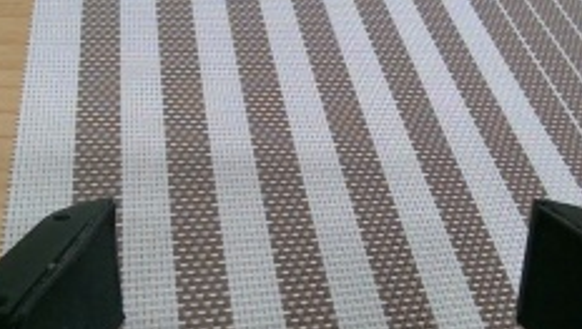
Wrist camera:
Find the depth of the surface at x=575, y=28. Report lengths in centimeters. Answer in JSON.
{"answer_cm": 20.8}
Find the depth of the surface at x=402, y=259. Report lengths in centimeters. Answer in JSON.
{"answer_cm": 13.4}
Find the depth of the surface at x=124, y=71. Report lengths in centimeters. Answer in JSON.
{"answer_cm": 15.9}
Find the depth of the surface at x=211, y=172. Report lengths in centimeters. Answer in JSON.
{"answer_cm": 14.2}
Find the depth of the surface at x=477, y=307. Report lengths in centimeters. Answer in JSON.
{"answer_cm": 12.9}
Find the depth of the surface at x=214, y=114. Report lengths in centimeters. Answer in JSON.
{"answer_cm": 15.5}
